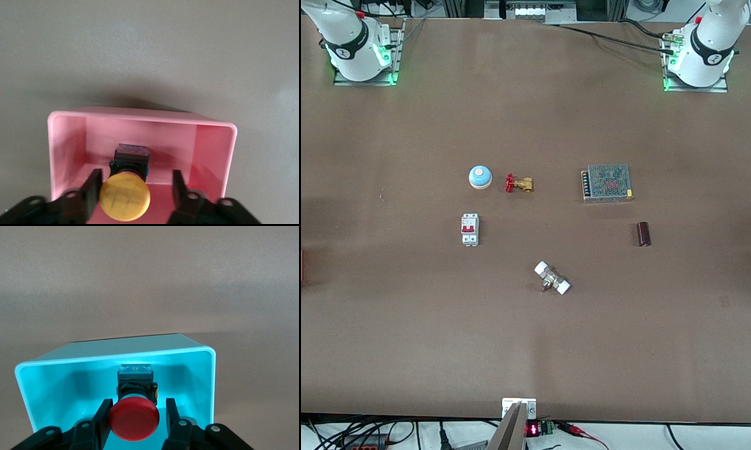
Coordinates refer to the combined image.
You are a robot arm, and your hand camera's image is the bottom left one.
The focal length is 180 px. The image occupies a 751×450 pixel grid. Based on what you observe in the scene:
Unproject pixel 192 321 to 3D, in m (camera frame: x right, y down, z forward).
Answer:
(0.045, -0.021, 0.196)

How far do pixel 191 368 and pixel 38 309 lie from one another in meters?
0.17

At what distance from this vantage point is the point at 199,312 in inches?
7.65

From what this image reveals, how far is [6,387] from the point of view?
20.4 centimetres

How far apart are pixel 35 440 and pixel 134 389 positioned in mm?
77

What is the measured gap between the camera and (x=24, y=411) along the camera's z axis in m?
0.21

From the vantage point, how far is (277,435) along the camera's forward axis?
0.25m

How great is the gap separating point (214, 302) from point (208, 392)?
0.319 feet

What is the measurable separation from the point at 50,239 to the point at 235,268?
7.20 inches

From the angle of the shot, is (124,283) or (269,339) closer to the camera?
(124,283)

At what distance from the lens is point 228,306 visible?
0.19 metres

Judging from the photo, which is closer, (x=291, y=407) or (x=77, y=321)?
(x=77, y=321)

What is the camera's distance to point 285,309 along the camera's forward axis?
0.20 metres

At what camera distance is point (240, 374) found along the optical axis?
218 millimetres

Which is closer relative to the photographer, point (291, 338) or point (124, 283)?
point (124, 283)

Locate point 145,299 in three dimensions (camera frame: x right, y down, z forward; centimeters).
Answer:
(-0.5, -4.2, 18.7)

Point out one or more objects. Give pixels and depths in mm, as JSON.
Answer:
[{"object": "red button", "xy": [134, 418], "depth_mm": 131}, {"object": "cyan bin", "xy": [205, 376], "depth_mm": 149}]

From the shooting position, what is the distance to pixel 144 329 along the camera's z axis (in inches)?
7.70
